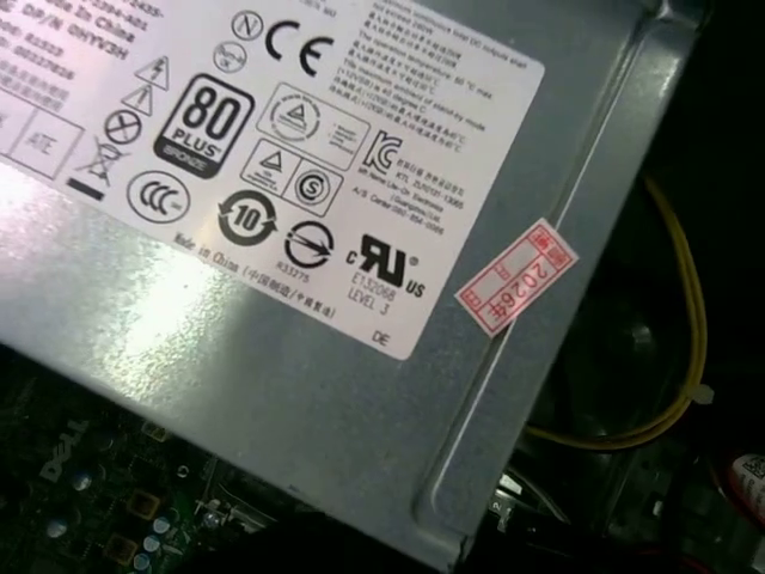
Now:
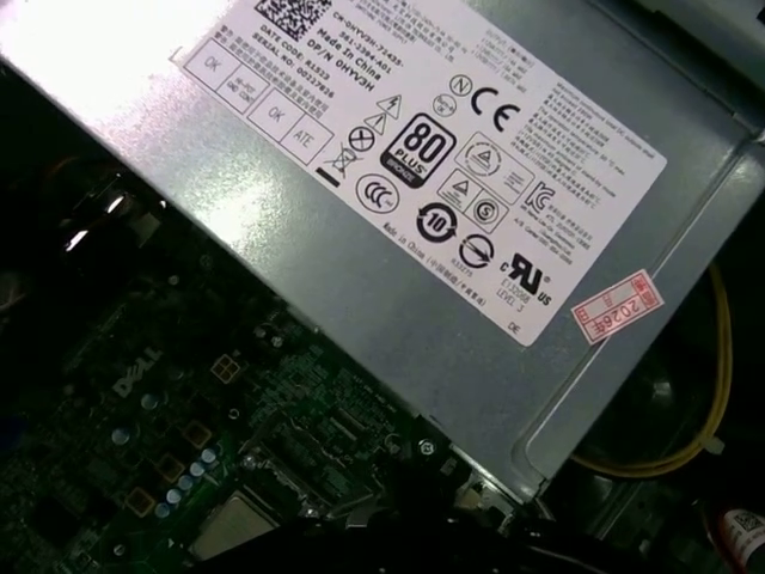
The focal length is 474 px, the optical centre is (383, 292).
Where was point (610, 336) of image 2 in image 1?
[515, 319]
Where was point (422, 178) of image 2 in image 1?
[217, 162]
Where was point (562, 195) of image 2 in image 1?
[413, 143]
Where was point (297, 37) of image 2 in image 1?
[7, 6]
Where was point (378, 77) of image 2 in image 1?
[131, 38]
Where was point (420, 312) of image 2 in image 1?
[247, 346]
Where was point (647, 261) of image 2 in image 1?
[545, 206]
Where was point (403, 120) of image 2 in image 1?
[176, 89]
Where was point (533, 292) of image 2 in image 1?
[398, 283]
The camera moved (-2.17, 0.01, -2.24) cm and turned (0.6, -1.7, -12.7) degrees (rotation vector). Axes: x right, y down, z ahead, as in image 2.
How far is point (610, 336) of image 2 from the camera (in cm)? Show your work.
Same point in image 1: (515, 319)
Lens distortion: small
Corrected for the turn = (515, 319) rotated by (-0.6, 1.7, 12.7) degrees = (520, 354)
Shift in x = 520 − 610 = -90 px
Pixels from centre = 520 − 383 = 137 px
Depth = (focal length × move right − pixels from centre × move ahead) / shift = (474 × (-2.17) − 137 × (-2.24)) / (-90) = (-1028.58 − (-306.88)) / (-90) = -721.7 / (-90) = 8.0 cm
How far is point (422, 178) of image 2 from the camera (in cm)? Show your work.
Same point in image 1: (217, 162)
Lens distortion: small
Corrected for the turn = (217, 162) rotated by (-0.6, 1.7, 12.7) degrees = (265, 137)
Shift in x = 265 − 422 = -157 px
Pixels from centre = 265 − 383 = -118 px
Depth = (focal length × move right − pixels from centre × move ahead) / shift = (474 × (-2.17) − (-118) × (-2.24)) / (-157) = (-1028.58 − 264.32) / (-157) = -1292.9 / (-157) = 8.2 cm
